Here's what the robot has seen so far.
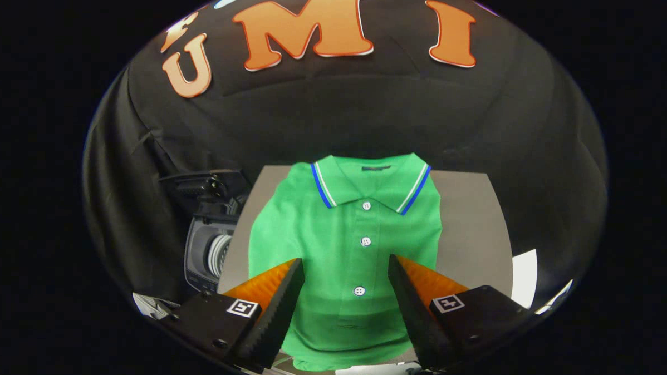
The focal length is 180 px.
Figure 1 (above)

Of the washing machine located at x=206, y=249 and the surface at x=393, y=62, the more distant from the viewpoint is the washing machine located at x=206, y=249.
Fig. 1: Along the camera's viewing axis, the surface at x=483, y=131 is 19.4 inches out.
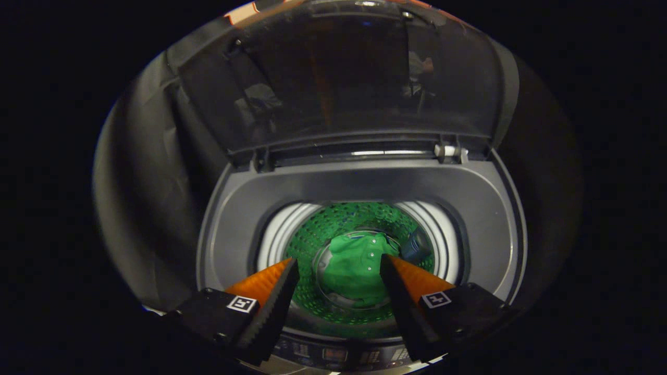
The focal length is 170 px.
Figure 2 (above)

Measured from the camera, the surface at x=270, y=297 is 3.0 inches away.
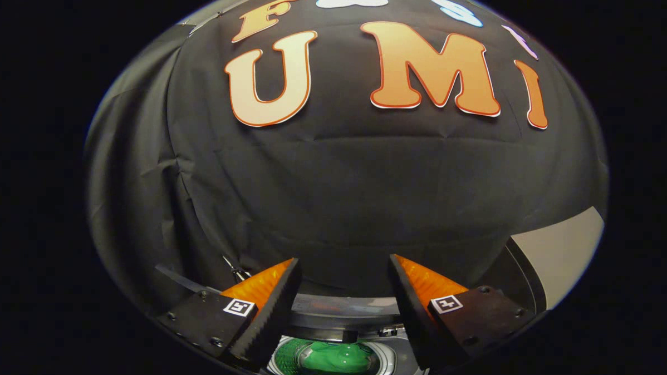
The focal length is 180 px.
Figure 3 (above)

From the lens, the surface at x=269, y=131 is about 17.7 inches away.
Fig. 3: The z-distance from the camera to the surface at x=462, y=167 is 14.8 inches.
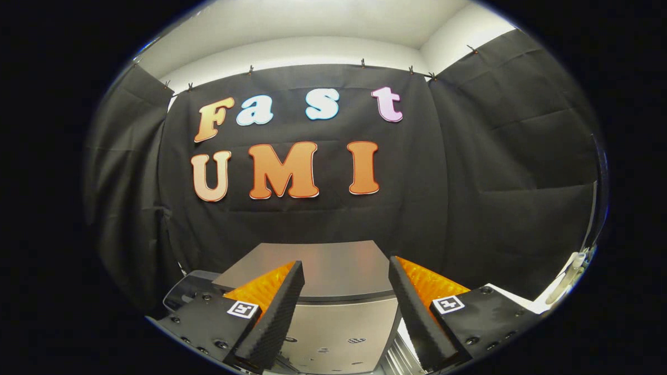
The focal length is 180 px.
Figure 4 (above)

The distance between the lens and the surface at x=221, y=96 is 36.2 inches.
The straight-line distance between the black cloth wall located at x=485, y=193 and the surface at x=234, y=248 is 60.5 inches.
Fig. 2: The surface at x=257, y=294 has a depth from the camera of 3.0 inches.
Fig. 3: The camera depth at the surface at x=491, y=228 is 16.1 inches.
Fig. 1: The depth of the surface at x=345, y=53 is 14.1 inches.
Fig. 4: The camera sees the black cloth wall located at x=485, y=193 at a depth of 30.5 inches.
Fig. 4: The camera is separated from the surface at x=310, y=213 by 36.8 inches.
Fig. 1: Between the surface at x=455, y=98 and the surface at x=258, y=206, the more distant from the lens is the surface at x=455, y=98.
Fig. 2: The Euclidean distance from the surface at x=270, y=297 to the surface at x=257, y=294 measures 0.4 inches.
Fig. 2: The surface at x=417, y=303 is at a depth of 2.6 inches.
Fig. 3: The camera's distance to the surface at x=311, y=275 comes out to 24.5 inches.
